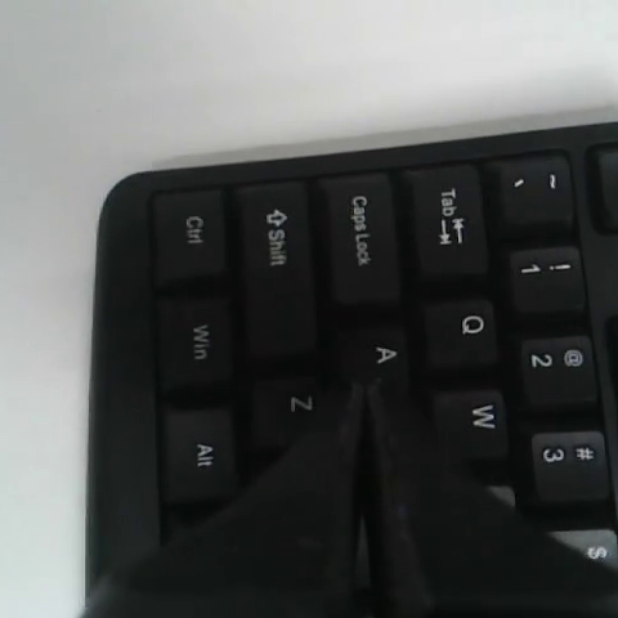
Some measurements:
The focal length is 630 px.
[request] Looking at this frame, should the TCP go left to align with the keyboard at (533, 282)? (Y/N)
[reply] N
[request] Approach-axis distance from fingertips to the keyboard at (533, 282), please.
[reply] 2.5 centimetres
